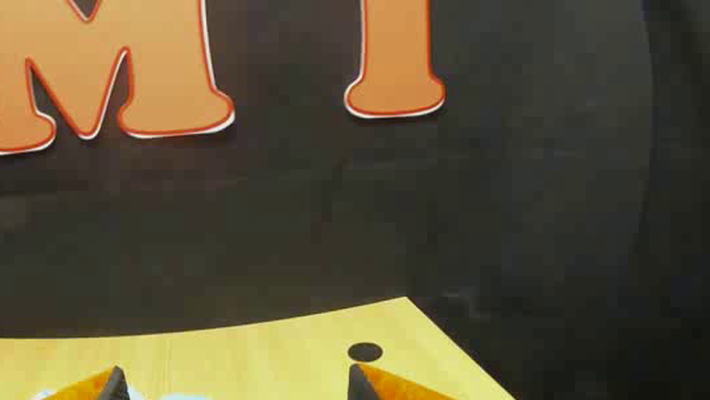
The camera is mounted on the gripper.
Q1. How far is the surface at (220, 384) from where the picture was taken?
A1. 525 mm.

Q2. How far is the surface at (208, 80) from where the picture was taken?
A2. 520 mm.

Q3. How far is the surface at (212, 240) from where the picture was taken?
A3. 619 mm.

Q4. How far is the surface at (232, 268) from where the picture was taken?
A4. 650 mm.

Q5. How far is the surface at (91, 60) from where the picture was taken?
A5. 449 mm.

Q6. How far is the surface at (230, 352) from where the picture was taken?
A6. 610 mm.

